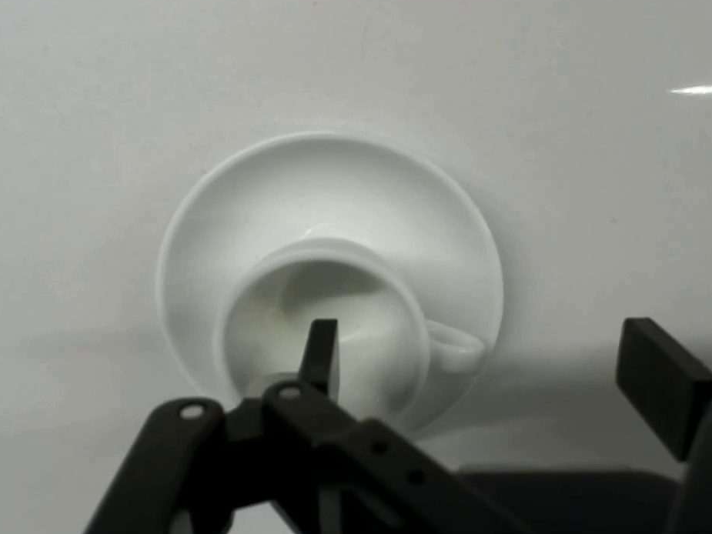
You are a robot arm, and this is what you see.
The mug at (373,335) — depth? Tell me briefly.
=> Depth: 8.1 inches.
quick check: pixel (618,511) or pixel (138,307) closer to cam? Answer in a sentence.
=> Pixel (618,511) is the nearer one.
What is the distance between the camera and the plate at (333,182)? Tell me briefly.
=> Somewhere near 7.4 inches.
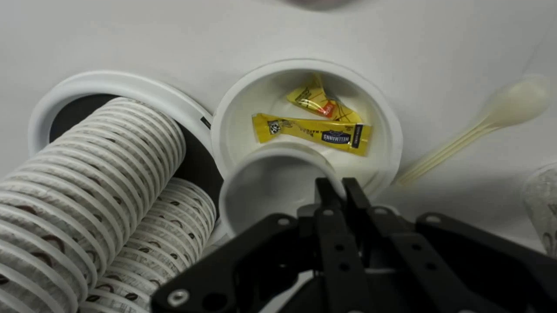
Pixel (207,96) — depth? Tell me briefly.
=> Depth: 11.9 inches.
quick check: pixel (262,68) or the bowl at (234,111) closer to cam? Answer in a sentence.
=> Pixel (262,68) is the nearer one.
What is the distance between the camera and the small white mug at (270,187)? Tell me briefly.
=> Somewhere near 8.1 inches.
